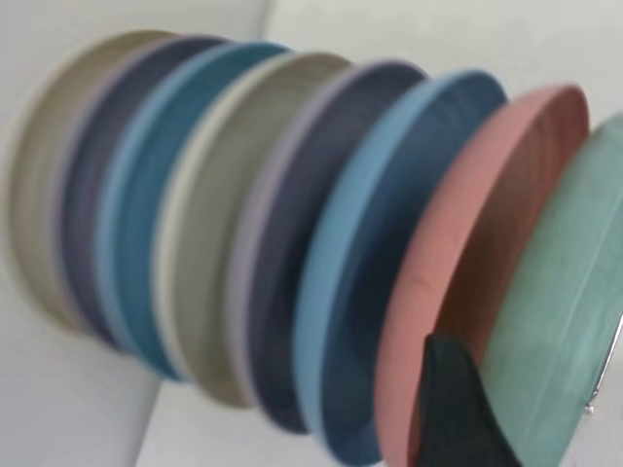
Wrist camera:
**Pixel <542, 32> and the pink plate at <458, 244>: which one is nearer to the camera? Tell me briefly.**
The pink plate at <458, 244> is closest.

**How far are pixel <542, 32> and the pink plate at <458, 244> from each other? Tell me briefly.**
Just about 27.6 centimeters.

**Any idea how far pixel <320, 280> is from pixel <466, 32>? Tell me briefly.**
Roughly 28.2 centimeters.

